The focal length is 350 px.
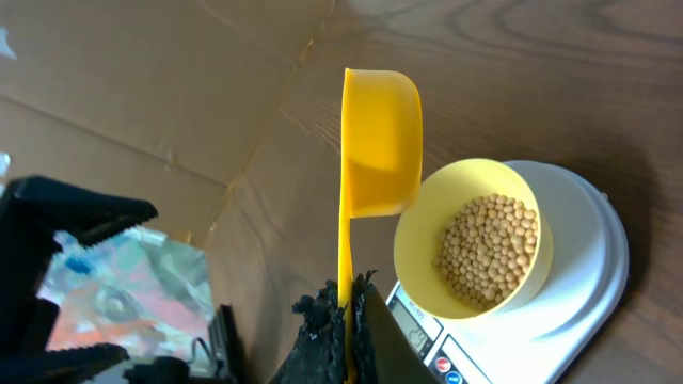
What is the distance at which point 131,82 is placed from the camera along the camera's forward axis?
0.81 meters

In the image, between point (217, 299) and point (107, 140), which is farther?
point (107, 140)

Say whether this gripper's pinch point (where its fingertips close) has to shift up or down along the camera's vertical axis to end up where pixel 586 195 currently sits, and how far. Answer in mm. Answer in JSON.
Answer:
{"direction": "up", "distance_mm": 31}

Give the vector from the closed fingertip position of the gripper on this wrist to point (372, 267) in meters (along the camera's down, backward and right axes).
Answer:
(0.060, -0.331, 0.043)

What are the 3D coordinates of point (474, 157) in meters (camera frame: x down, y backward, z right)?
(-0.035, -0.369, 0.145)

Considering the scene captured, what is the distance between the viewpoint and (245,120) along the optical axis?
3.095 feet

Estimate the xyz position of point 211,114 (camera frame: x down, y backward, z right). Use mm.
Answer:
(-198, -905, -331)

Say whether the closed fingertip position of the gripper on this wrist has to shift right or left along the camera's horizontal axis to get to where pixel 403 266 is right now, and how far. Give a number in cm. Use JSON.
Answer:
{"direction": "right", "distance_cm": 5.5}

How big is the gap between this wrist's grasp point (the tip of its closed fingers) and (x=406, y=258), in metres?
0.21

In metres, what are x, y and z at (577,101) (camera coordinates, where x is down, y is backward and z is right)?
(-0.078, -0.303, 0.212)

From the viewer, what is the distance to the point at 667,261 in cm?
21.9

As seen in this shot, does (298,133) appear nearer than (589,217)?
No

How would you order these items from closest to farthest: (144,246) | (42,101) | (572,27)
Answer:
(572,27) → (42,101) → (144,246)

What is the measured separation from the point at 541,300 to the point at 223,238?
801mm

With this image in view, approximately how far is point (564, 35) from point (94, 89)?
0.91 metres

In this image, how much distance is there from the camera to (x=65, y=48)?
744 millimetres

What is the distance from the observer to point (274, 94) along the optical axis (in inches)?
37.22

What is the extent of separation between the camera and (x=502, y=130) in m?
0.35

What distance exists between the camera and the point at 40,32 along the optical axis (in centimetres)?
72.0

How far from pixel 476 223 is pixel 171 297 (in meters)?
1.05

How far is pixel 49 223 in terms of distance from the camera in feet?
0.79

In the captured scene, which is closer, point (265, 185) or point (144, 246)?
point (265, 185)

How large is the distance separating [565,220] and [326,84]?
602mm

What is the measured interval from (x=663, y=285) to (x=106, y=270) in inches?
44.91

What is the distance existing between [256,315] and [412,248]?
1.346ft

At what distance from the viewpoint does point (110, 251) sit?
0.94m

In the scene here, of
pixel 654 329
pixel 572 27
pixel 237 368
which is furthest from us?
pixel 237 368
